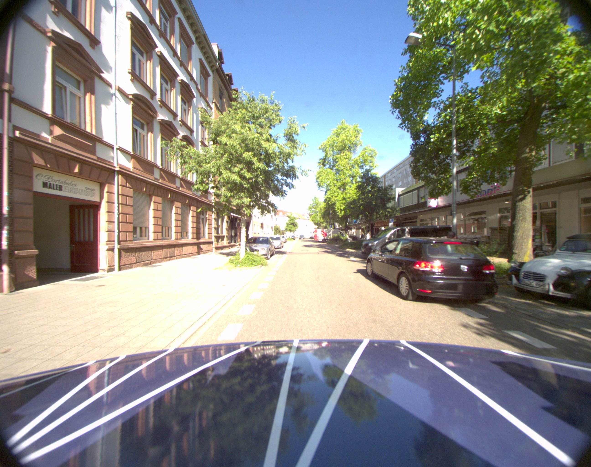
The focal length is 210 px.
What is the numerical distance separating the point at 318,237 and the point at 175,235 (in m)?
28.3

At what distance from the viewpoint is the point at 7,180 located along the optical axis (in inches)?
208

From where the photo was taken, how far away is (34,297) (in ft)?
17.5

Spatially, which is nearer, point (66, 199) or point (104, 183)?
point (66, 199)

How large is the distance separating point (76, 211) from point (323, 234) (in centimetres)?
3334

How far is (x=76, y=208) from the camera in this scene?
309 inches

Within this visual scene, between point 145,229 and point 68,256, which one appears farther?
point 145,229

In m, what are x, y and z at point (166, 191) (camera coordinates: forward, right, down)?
(11.36, -7.13, -2.44)

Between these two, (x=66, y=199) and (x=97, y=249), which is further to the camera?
(x=97, y=249)

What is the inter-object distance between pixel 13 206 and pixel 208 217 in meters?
11.4

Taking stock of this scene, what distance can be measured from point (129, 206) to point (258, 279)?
6.51 metres

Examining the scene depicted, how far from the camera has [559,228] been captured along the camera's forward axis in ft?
36.1

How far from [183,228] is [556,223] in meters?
21.3

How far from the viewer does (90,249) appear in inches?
311

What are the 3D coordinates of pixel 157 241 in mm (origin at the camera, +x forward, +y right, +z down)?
(10692, -7156, 270)

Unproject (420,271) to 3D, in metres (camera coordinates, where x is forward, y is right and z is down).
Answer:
(4.25, 2.53, 0.73)

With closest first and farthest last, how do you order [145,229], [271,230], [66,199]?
[66,199]
[145,229]
[271,230]

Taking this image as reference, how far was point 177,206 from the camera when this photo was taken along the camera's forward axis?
12656 mm

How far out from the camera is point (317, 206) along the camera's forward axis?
6844 centimetres

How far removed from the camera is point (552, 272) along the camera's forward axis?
4.45m

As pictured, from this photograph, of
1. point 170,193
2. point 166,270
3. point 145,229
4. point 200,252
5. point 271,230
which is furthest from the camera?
point 271,230

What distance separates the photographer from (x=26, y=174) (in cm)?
565

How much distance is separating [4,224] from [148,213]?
510 cm
